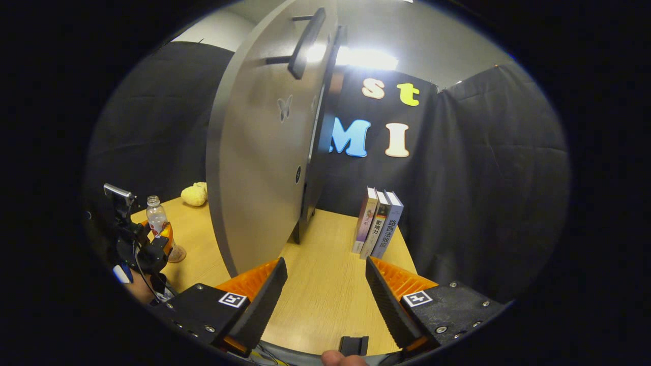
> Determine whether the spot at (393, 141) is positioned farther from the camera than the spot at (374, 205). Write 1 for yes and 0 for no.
1
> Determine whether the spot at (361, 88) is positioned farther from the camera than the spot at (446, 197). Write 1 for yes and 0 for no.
1
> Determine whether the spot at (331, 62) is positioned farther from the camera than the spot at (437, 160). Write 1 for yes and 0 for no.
0
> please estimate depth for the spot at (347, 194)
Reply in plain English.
The distance from the camera to the spot at (347, 194) comes out to 0.940 metres.
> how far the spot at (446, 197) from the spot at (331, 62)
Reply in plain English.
Going straight from the spot at (446, 197) to the spot at (331, 62) covers 0.913 metres.
